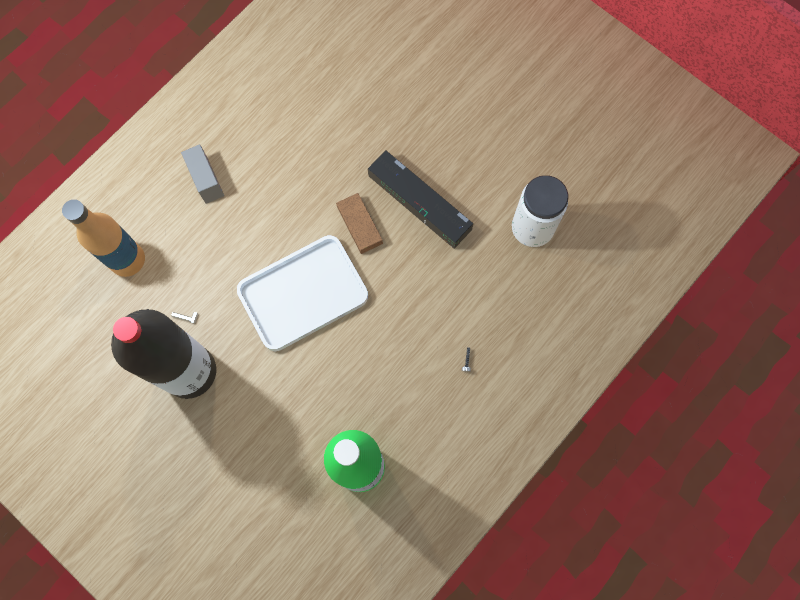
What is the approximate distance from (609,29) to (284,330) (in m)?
0.771

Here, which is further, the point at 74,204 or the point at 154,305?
the point at 154,305

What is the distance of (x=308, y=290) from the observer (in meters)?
1.374

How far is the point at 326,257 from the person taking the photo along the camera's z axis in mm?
1387

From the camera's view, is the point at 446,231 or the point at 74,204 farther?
the point at 446,231

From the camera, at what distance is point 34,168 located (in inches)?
91.13

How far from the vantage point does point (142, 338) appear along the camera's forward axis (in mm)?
1067

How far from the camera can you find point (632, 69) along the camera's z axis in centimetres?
147.0

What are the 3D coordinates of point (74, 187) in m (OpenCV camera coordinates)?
(-0.546, -0.189, 1.426)

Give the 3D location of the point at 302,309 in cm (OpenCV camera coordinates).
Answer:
(-15.7, 1.5, 136.6)

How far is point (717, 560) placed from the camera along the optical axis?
2043mm

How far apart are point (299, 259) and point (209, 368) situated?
230 millimetres

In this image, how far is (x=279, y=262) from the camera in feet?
4.497

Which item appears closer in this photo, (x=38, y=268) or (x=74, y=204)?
(x=74, y=204)

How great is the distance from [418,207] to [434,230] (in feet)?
0.156

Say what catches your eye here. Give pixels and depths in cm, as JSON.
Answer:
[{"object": "box", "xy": [420, 199], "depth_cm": 137.8}]

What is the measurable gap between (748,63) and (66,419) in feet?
3.975

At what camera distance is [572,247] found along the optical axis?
4.562 feet
